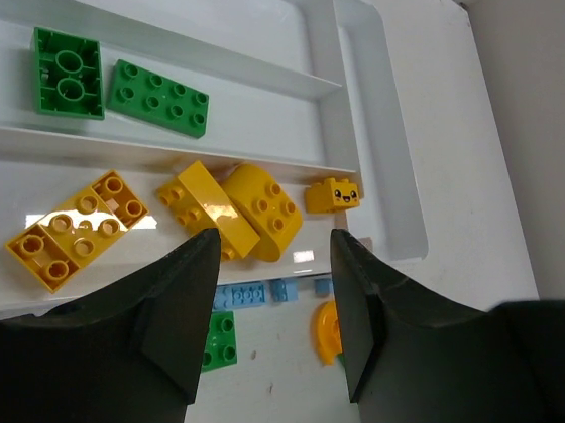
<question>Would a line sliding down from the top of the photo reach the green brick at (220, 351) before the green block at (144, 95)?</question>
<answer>No.</answer>
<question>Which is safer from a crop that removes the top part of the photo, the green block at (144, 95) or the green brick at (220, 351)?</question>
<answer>The green brick.</answer>
